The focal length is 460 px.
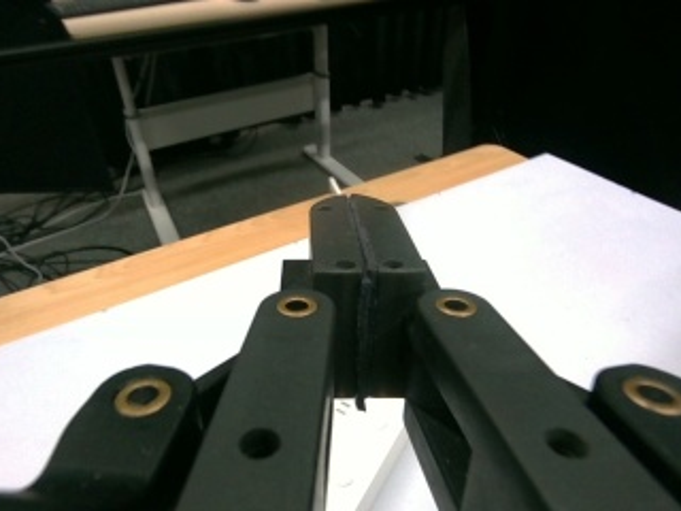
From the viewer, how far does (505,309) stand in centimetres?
42.3

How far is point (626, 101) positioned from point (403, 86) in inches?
73.71

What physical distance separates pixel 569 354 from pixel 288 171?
1901 mm

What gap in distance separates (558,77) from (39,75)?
5.694ft

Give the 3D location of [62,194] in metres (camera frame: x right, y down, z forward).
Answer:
(-1.268, -0.277, 2.031)

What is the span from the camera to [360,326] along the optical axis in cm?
8.8

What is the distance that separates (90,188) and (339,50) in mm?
1470

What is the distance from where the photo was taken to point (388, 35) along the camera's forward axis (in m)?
2.621

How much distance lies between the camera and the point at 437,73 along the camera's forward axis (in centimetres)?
294.1

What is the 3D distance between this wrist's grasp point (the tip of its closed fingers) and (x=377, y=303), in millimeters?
27

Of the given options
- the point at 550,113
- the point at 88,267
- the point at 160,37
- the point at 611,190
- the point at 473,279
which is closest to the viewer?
the point at 473,279

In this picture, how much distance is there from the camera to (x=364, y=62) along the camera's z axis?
2.622m

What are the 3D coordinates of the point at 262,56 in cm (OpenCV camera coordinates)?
(-38.7, -98.6, 226.7)

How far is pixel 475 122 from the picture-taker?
1520 mm

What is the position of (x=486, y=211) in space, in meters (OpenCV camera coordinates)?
(0.171, -0.051, 0.555)

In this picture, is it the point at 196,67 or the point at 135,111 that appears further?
the point at 196,67

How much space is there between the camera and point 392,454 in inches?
11.50

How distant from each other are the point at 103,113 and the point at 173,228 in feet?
2.277

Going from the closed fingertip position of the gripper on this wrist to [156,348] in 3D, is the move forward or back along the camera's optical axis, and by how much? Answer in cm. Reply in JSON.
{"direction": "forward", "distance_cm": 27.4}

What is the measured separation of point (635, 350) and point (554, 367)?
0.072 m

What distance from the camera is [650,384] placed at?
0.064 metres

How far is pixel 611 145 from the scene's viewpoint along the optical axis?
1.196 meters

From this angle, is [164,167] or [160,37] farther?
[164,167]

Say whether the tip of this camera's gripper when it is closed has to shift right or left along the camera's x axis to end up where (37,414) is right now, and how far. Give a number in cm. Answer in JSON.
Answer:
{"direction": "left", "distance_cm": 23.3}

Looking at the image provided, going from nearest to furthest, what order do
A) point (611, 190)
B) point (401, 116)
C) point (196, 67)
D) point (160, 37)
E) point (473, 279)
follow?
point (473, 279) → point (611, 190) → point (160, 37) → point (196, 67) → point (401, 116)

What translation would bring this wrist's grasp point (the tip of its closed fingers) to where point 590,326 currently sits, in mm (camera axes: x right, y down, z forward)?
(209, 59, 293)

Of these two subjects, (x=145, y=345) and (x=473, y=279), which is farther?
(x=473, y=279)
